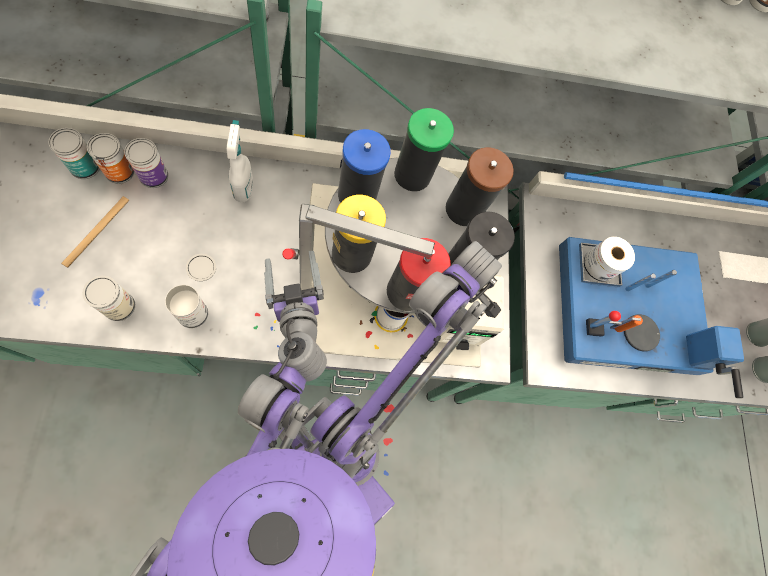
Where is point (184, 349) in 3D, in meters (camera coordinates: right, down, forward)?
(-0.557, 0.172, 1.432)

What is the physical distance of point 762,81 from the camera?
4.651 feet

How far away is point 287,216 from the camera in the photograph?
160.1 cm

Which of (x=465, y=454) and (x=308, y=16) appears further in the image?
(x=465, y=454)

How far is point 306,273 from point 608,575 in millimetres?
1976

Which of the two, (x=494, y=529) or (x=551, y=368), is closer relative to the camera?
(x=551, y=368)

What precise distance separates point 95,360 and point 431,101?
5.031 ft

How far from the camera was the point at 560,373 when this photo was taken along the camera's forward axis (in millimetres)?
1577

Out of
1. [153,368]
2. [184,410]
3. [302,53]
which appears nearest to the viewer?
[153,368]

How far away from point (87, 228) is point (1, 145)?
37.8 centimetres

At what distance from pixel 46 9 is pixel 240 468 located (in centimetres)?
164.7

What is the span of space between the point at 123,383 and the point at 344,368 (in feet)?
4.025

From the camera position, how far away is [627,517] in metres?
2.328

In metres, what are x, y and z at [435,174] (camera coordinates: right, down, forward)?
(0.144, -0.316, 1.431)

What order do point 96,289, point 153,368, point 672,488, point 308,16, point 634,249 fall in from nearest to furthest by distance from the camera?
point 308,16 → point 96,289 → point 634,249 → point 153,368 → point 672,488

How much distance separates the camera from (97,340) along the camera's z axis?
1.405m

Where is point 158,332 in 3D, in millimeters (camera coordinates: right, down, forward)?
(-631, 124, 1436)

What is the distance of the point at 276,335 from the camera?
1.482 meters

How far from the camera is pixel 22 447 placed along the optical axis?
2053mm

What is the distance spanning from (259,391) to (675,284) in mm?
1413

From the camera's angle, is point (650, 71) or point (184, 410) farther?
point (184, 410)

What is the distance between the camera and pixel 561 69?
4.336ft

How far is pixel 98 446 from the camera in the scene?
82.49 inches
